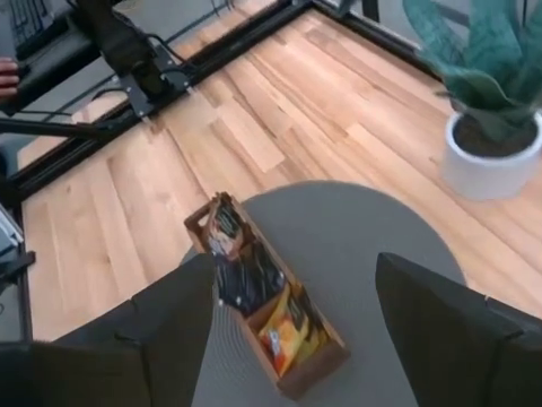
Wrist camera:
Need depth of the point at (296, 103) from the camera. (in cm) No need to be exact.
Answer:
63 cm
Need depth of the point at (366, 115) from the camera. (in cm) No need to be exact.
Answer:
56 cm
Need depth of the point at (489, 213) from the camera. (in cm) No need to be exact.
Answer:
42 cm
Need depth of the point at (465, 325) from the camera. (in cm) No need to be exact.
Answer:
7 cm
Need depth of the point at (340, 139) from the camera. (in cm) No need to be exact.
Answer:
55 cm
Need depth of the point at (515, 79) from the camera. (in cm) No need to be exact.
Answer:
31 cm
